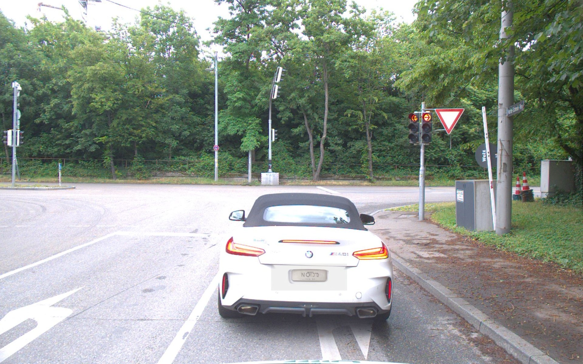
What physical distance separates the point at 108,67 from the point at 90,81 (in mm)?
2240

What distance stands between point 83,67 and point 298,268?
1525 inches

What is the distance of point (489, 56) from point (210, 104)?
37.4m

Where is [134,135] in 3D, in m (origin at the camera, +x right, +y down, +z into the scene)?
(-12.67, -3.28, 38.31)

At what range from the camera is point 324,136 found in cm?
3952

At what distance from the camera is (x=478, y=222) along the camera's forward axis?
12.0 metres

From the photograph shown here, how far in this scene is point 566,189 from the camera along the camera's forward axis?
768 inches

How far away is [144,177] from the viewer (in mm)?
39289

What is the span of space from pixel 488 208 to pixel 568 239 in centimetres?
219

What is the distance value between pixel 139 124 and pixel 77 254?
30.9 metres

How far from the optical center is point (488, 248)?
9.85 meters

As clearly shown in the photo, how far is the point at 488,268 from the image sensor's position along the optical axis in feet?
25.7

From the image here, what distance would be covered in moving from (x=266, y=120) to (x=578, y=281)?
38.8 m

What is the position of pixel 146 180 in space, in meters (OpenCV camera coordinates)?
(-12.07, 0.08, 39.51)

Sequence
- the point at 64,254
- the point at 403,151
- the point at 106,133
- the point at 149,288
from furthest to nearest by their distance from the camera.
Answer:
the point at 403,151 → the point at 106,133 → the point at 64,254 → the point at 149,288

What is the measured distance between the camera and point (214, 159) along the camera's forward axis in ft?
138

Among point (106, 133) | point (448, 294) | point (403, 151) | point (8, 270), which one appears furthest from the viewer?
point (403, 151)

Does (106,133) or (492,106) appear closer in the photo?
(106,133)

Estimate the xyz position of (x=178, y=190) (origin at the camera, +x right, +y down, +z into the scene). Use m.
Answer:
(-7.55, 0.71, 31.53)

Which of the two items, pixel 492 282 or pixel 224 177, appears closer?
pixel 492 282

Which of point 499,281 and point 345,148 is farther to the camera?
point 345,148

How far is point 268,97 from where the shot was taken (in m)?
39.4

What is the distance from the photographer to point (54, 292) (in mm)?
6241
